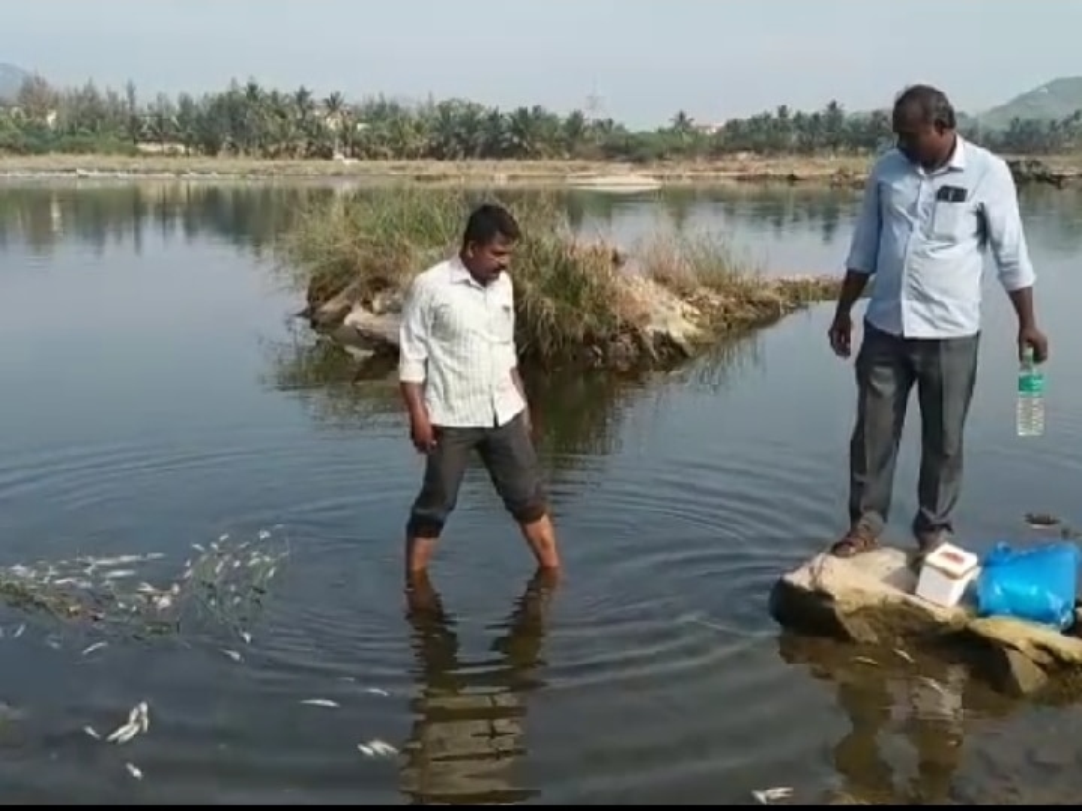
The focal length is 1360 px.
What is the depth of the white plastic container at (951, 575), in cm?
603.9
